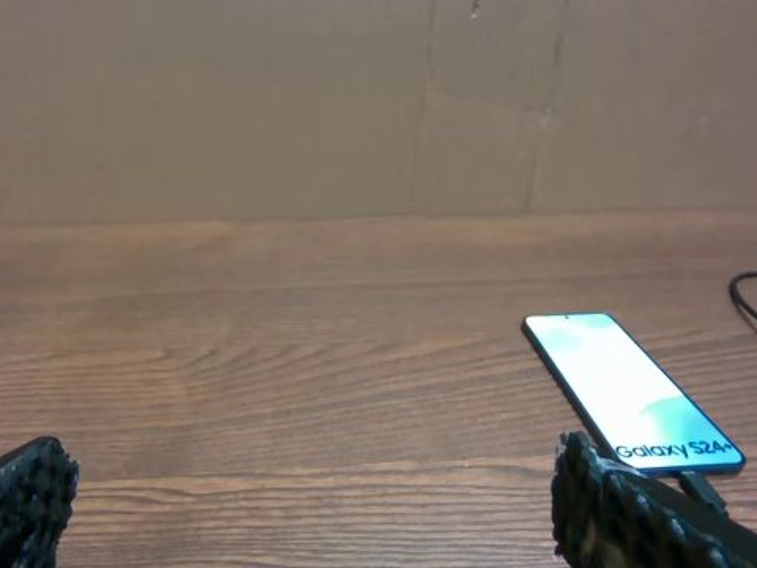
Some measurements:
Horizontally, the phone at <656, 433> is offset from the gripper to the right.
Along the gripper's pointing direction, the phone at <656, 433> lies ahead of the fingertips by 17cm.
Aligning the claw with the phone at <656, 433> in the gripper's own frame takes 21cm right and 15cm down.
